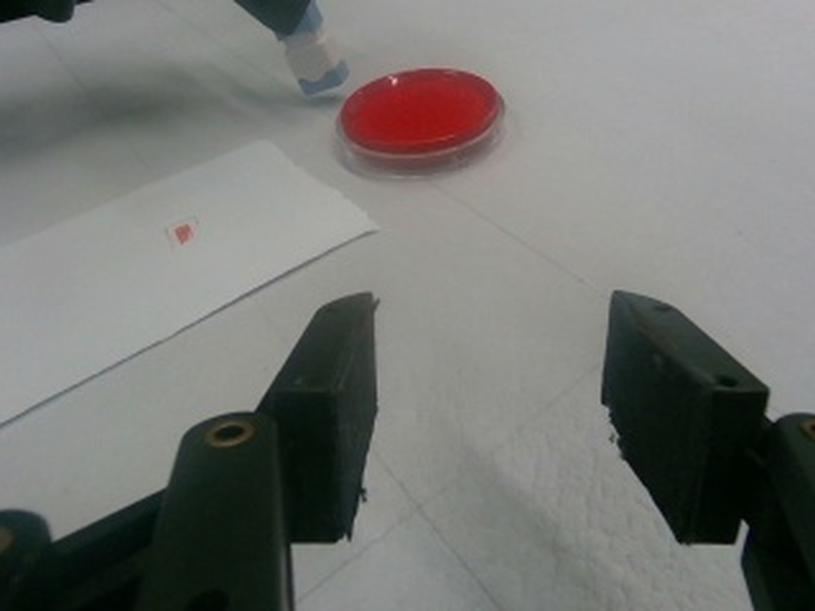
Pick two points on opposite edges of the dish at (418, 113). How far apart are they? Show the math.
Actual size ≈ 7.6 cm
Opposite edges: (340, 118), (500, 118)
Size in pixels = 500 - 340 = 160 px
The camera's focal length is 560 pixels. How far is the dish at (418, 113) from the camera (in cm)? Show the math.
Depth = focal length * actual size / size in pixels = 560 * 7.6 / 160 = 26.6 cm
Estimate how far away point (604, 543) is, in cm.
13.2
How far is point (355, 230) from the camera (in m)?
0.224
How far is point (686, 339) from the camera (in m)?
0.082
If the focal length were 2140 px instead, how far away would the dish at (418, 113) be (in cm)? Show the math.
Depth = focal length * actual size / size in pixels = 2140 * 7.6 / 160 = 101.7 cm
